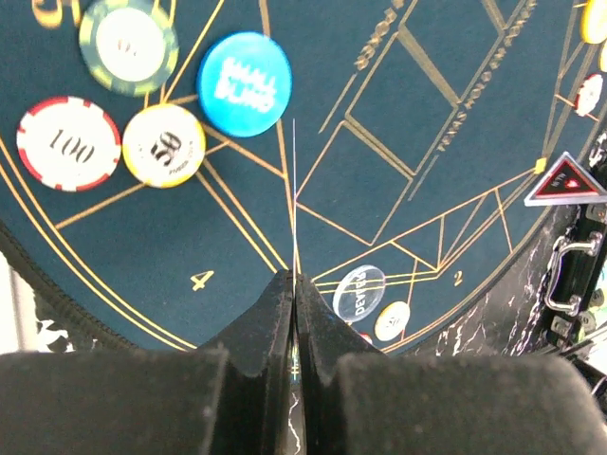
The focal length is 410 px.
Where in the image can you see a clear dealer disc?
[358, 291]

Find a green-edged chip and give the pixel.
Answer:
(128, 45)

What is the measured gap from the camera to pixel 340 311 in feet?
1.07

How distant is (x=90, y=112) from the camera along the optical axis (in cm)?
17.7

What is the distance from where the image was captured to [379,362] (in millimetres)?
34

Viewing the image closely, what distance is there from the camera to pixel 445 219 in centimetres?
35.9

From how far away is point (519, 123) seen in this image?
36.3 centimetres

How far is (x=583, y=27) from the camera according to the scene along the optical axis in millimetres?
356

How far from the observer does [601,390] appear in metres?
0.70

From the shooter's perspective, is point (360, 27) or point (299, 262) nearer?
point (360, 27)

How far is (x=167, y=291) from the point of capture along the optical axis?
9.27 inches

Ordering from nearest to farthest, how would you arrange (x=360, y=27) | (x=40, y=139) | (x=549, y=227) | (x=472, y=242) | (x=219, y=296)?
(x=40, y=139) → (x=360, y=27) → (x=219, y=296) → (x=472, y=242) → (x=549, y=227)

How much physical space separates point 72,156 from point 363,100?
16.8 centimetres

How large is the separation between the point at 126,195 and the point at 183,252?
47mm

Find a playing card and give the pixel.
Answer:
(294, 189)

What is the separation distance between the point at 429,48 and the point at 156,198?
19.8 cm

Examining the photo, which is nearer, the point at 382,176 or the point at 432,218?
the point at 382,176

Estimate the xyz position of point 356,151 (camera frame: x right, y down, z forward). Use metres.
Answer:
(0.035, -0.050, 0.272)

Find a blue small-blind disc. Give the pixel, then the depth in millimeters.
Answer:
(244,83), 206 millimeters

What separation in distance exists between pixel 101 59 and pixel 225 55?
5.5 cm

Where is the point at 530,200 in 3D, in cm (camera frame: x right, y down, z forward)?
(23.4, -2.8, 42.1)
